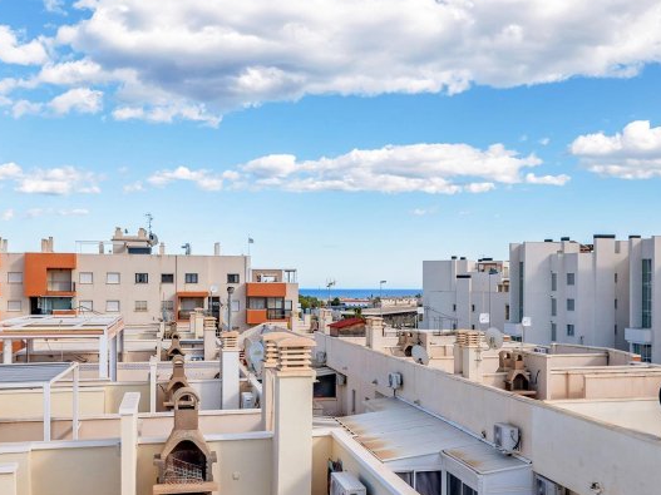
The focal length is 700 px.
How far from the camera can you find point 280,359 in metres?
8.62

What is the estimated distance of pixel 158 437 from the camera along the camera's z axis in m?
8.85

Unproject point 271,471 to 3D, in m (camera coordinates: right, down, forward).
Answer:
(-0.75, 2.86, 8.97)

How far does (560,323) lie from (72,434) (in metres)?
44.4

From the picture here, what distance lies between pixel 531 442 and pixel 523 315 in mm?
42407

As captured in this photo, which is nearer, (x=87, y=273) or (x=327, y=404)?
(x=327, y=404)

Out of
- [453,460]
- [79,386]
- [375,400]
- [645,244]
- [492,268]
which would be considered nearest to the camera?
[453,460]

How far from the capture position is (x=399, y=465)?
12.6m

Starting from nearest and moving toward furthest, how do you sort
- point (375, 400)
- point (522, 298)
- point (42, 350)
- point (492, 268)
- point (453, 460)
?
point (453, 460)
point (375, 400)
point (42, 350)
point (522, 298)
point (492, 268)

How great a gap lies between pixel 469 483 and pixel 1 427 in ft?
26.2

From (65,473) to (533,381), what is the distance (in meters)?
12.7

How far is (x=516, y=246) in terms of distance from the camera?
54547mm

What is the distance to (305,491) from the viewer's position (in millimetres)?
8626

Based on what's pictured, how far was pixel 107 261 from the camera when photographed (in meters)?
53.2

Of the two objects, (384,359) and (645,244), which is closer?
(384,359)

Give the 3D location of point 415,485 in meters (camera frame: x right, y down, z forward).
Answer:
(1.51, 4.22, 12.47)

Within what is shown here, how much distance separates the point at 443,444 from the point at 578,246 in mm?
43602

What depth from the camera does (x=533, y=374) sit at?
18.0 meters

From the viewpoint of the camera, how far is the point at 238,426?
1396 centimetres

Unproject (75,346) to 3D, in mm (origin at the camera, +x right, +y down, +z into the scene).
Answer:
(-9208, 3582, 25461)

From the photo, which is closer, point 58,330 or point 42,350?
point 58,330

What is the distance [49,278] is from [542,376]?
4350 cm

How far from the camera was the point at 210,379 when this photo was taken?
62.7ft
